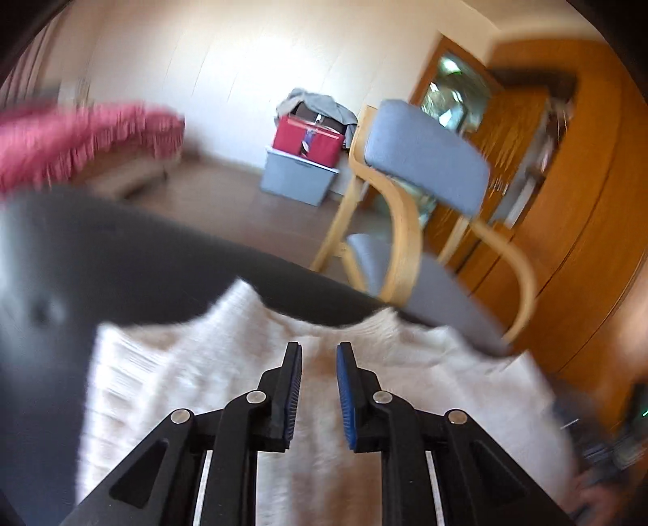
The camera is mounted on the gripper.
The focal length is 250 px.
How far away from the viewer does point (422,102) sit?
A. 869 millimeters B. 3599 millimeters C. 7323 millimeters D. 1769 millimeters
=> D
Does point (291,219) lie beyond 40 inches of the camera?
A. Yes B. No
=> A
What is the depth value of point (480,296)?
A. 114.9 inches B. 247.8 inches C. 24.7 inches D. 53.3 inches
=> D
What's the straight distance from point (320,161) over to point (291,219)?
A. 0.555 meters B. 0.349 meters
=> A
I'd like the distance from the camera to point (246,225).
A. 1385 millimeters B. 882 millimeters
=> A
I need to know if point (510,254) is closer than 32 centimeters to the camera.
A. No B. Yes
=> A
